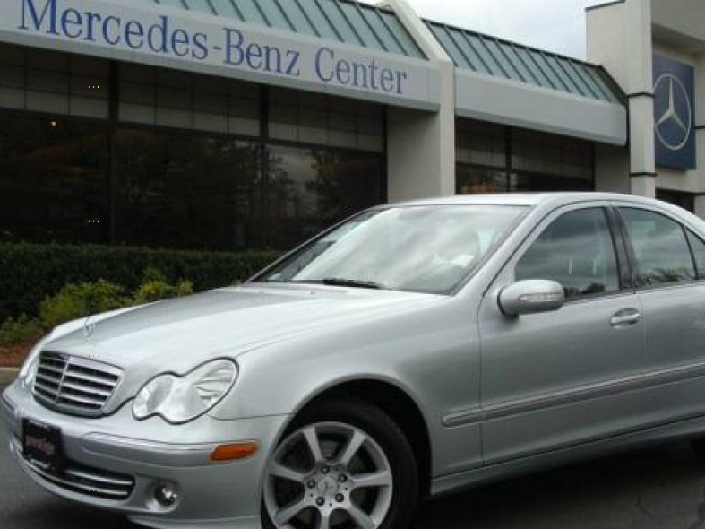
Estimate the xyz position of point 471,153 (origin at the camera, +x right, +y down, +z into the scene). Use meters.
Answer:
(2.63, -2.45, 20.52)

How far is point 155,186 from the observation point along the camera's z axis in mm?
15564

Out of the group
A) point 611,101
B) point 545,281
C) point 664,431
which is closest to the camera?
point 545,281

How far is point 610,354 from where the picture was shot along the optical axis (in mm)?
4568

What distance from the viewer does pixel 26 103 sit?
14.1 m

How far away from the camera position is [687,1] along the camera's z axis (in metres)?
24.6

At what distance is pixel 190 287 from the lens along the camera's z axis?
39.6 ft

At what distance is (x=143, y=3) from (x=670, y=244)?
10417 mm

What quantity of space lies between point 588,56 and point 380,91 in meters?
9.50

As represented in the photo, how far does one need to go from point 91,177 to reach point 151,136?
1.24 metres

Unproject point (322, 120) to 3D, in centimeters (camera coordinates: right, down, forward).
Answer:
(-59, -277, 1794)

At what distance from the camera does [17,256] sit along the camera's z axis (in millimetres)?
11618

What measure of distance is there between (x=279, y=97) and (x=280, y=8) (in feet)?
5.24

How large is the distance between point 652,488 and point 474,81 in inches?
560

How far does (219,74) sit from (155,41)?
125 cm

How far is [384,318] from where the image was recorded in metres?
3.88

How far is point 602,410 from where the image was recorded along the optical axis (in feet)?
14.8

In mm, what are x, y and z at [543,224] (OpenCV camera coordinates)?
(952, -199, 4631)

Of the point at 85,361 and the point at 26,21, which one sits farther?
the point at 26,21

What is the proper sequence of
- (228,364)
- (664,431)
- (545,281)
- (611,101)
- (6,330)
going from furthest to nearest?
1. (611,101)
2. (6,330)
3. (664,431)
4. (545,281)
5. (228,364)

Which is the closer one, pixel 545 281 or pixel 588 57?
pixel 545 281

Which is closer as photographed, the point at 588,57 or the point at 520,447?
the point at 520,447

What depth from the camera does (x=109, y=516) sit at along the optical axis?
4306 mm
